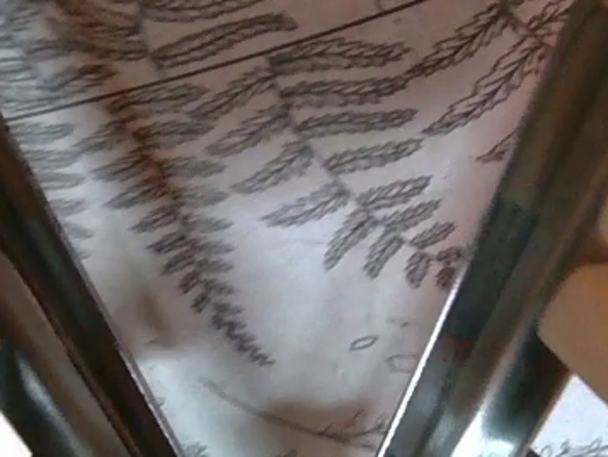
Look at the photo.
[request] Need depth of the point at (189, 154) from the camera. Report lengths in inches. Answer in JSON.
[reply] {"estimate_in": 3.1}
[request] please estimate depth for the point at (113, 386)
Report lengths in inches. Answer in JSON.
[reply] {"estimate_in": 3.7}
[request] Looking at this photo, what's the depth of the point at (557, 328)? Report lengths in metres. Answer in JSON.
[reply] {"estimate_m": 0.066}
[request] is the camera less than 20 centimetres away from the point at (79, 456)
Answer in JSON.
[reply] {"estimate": true}
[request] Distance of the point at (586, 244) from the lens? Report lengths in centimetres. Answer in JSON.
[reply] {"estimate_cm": 6.6}
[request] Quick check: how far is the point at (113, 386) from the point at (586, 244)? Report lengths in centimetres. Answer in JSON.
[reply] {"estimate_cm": 6.4}
